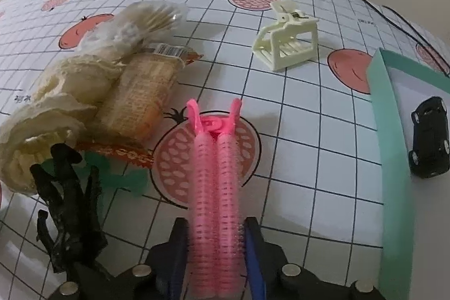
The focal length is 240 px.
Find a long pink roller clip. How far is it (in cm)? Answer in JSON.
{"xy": [216, 236], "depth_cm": 11.3}
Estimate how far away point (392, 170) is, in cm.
12.5
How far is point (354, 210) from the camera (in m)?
0.131
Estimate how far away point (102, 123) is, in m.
0.132
